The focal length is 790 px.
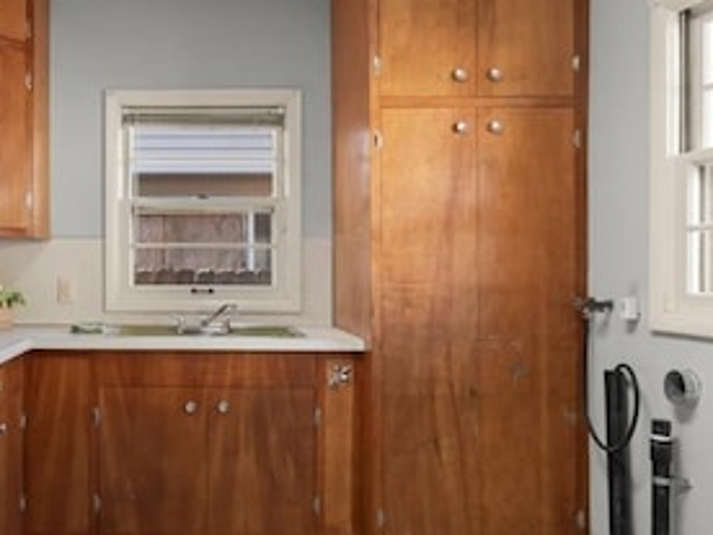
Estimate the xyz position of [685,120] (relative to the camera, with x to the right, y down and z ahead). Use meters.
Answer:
(1.06, -0.49, 2.85)

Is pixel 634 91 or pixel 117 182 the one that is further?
pixel 117 182

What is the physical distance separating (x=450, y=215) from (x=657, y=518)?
48.5 inches

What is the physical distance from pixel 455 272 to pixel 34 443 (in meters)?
1.84

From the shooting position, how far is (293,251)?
3910 mm

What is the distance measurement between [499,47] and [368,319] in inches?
46.4

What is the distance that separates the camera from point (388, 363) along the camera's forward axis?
125 inches

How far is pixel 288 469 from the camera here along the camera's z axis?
329cm

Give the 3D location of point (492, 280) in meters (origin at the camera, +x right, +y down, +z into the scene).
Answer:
(0.50, 0.05, 3.22)

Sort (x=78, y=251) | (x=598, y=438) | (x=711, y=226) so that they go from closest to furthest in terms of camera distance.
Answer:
(x=711, y=226), (x=598, y=438), (x=78, y=251)

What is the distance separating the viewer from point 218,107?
12.6ft

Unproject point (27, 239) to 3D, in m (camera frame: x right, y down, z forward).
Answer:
(-1.58, -0.14, 3.55)

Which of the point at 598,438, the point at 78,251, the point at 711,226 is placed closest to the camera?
the point at 711,226

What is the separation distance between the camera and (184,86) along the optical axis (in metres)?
3.80

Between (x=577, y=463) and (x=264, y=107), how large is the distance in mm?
2109

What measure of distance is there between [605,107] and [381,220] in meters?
0.93

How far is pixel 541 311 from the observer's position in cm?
326

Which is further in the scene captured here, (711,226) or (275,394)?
(275,394)

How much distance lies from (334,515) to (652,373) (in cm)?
134

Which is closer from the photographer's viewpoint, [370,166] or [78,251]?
[370,166]

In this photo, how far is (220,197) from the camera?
3899 millimetres

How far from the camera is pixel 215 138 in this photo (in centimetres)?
388

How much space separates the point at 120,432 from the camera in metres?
3.16
